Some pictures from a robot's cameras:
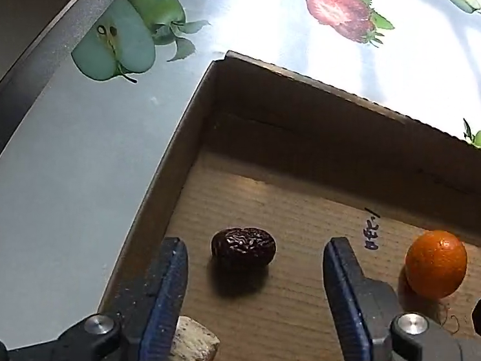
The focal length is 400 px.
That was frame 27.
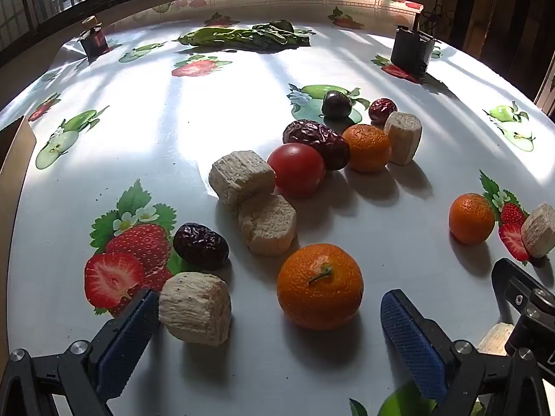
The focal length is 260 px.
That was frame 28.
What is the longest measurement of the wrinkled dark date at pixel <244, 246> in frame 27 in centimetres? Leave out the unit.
2.7
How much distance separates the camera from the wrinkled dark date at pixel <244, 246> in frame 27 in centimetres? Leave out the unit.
16.3
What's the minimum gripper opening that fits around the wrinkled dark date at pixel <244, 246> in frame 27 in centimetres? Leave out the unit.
1.8
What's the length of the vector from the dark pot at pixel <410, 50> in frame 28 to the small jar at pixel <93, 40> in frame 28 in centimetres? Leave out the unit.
61.2
